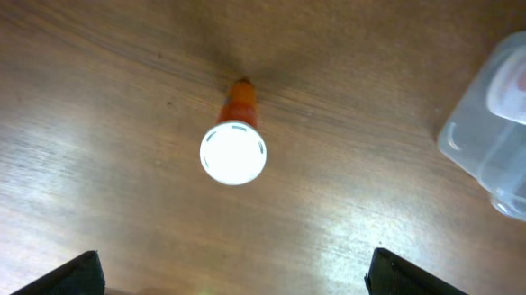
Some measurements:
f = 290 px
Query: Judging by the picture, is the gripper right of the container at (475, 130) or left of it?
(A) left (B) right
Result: A
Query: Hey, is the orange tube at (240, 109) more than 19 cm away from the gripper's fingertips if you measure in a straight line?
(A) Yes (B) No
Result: B
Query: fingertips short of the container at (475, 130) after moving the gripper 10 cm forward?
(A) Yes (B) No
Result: A
